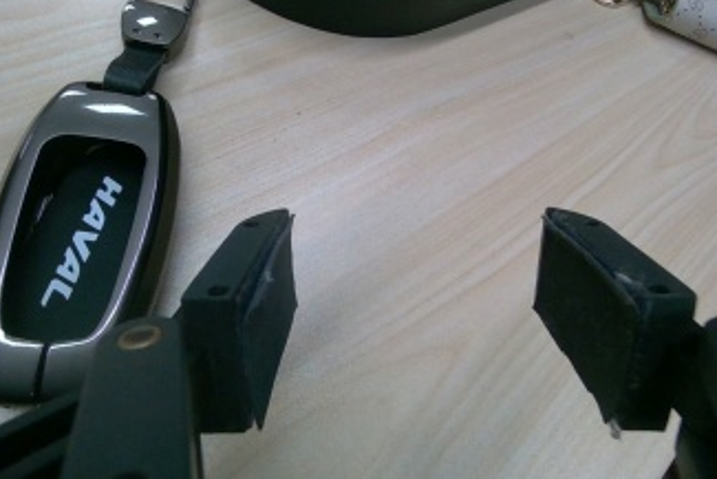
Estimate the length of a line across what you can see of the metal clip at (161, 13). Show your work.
True size ≈ 2.1 cm
Edges: (126, 4), (188, 21)
Apparent size = sqrt((188 - 126)^2 + (21 - 4)^2) = 64 px
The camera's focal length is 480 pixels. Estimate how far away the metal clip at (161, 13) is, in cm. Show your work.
Depth = focal length * true size / apparent size = 480 * 2.1 / 64 = 15.8 cm
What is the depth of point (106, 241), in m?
0.121
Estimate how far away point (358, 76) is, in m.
0.191
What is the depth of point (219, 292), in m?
0.071
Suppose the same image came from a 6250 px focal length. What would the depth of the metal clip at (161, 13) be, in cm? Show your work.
Depth = focal length * true size / apparent size = 6250 * 2.1 / 64 = 205.1 cm
